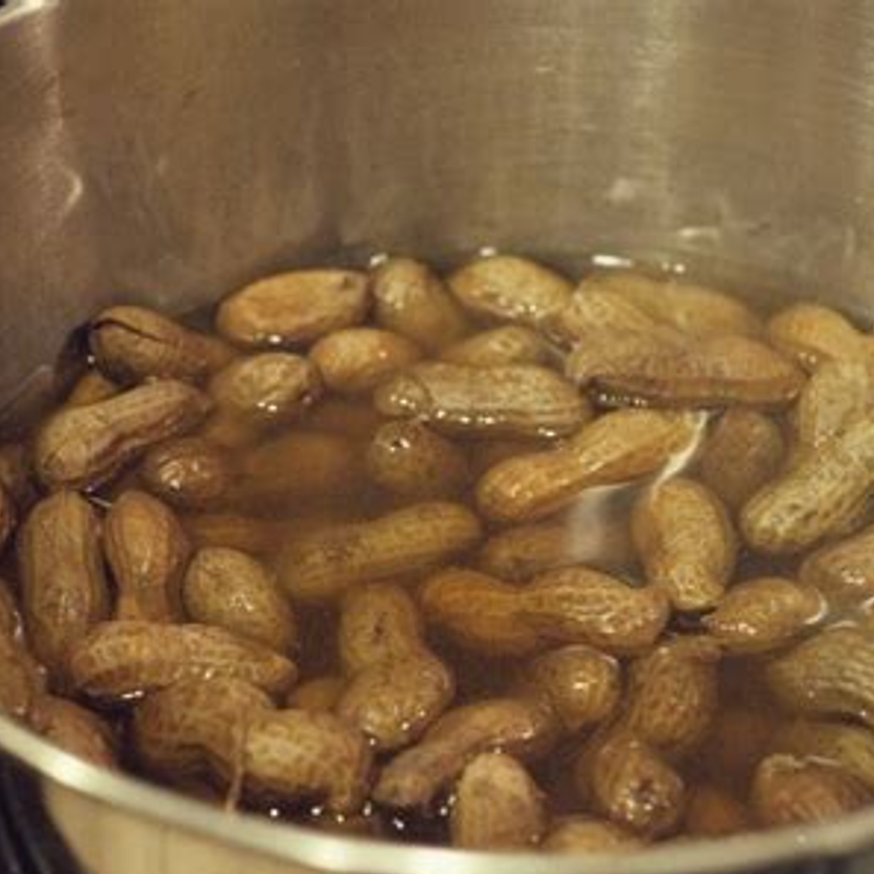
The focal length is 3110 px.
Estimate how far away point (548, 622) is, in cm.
53.3
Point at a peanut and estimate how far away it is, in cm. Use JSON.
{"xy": [542, 610], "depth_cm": 53.4}
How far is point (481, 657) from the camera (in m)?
0.532
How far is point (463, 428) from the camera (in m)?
0.582
